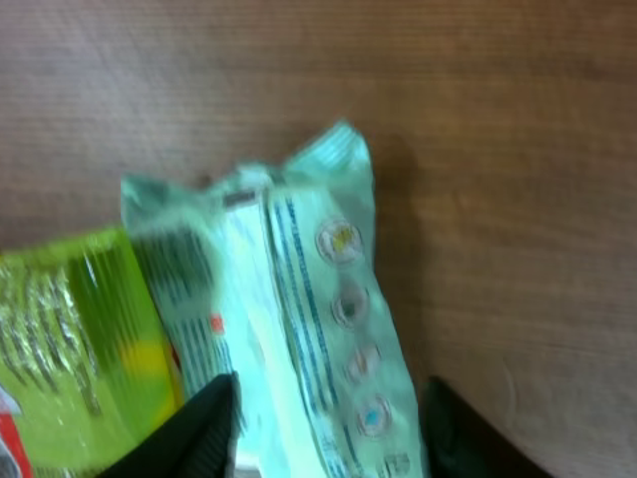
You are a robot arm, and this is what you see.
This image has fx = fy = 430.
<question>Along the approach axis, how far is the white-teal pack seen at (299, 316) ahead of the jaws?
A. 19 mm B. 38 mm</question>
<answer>A</answer>
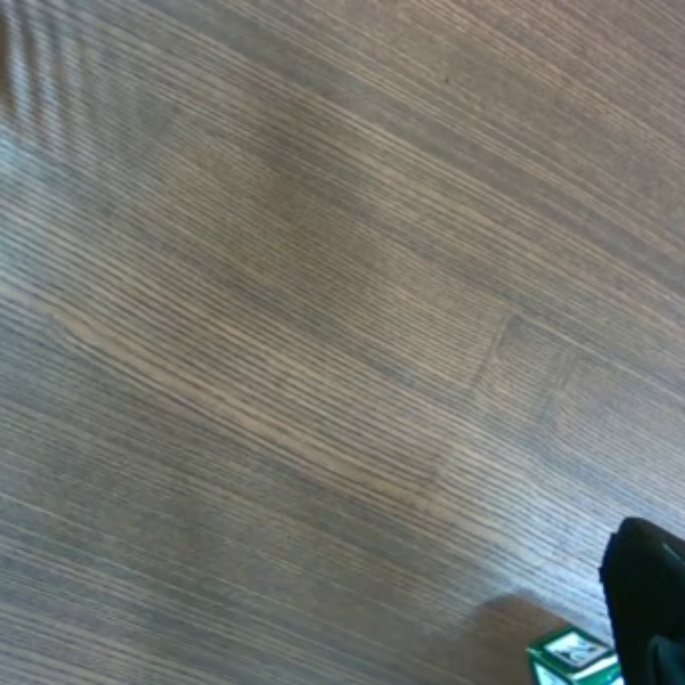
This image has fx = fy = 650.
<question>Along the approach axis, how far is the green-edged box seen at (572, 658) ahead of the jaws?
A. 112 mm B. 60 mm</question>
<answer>A</answer>
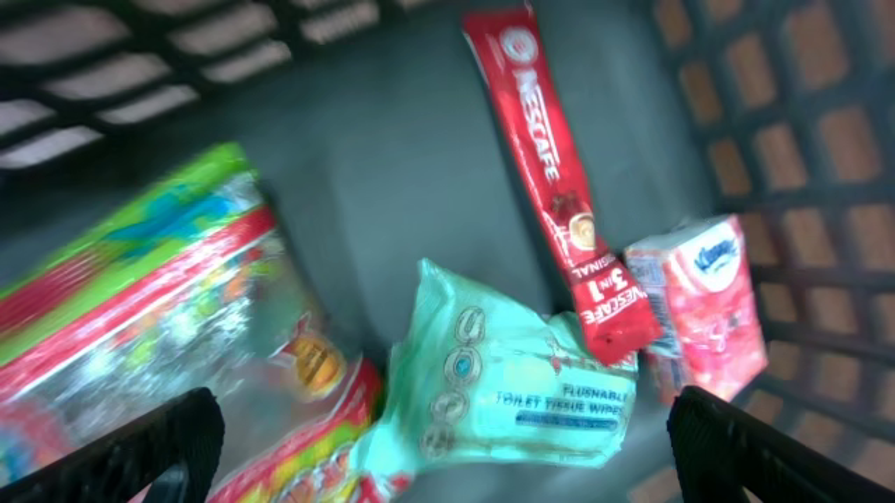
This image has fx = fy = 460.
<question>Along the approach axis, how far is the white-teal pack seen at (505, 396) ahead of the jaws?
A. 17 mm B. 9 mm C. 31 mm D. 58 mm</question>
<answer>D</answer>
